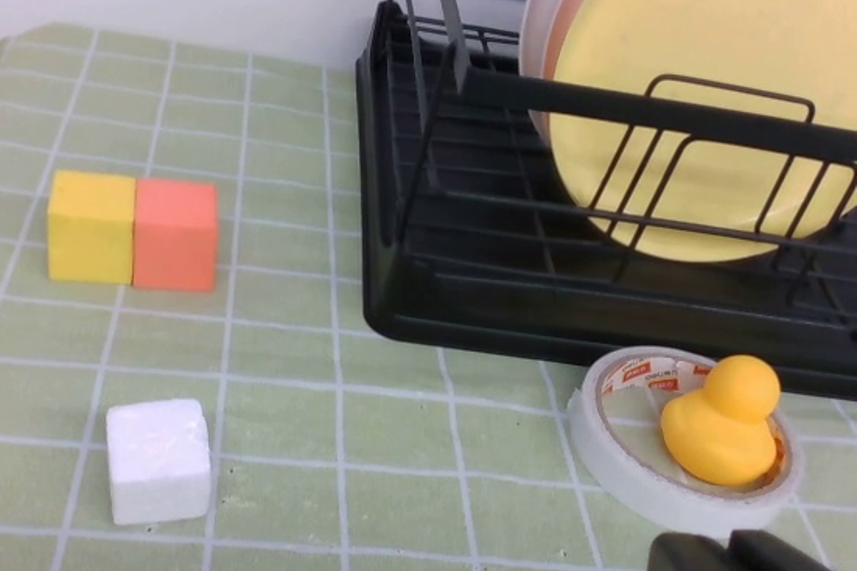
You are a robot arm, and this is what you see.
Where would you grab the white box seen at (157, 437), its right or left side, to pull it out toward the nearest side edge of the image? Answer: Left
If every pixel's y were replaced by height minus y, which side would the yellow plate seen at (780, 36) land on, left or right? Answer: Right
